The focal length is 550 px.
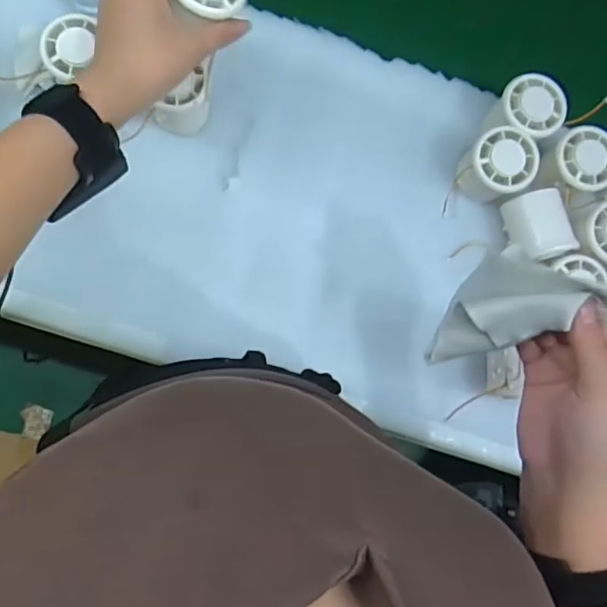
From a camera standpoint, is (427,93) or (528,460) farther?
(427,93)

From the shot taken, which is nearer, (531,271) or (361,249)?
(531,271)

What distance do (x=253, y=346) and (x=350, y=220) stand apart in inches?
5.75

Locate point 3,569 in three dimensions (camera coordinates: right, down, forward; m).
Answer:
(-0.074, 0.066, 0.137)

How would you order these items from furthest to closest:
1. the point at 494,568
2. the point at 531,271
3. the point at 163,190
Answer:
1. the point at 163,190
2. the point at 531,271
3. the point at 494,568

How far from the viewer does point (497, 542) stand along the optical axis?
236 mm

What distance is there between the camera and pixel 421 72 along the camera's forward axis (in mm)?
526

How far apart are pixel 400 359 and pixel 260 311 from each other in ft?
0.432

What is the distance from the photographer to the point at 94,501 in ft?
0.531

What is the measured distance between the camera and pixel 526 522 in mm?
324

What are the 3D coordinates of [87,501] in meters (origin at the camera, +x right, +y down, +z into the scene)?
(-0.063, 0.058, 0.162)

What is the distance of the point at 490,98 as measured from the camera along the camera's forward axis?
0.528 metres

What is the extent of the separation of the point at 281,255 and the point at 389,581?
346 millimetres

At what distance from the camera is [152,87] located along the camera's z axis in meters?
0.346

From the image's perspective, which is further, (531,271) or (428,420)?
(428,420)

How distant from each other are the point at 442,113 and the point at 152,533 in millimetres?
472

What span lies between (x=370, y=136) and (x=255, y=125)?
0.107 m

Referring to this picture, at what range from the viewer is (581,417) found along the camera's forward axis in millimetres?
294

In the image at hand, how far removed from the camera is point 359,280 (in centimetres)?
50.2

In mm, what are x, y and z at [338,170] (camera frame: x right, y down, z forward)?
(32, -123, 509)

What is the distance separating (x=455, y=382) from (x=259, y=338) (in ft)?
0.582

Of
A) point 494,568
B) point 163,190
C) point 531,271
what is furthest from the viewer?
point 163,190

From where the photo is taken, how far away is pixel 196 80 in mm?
448
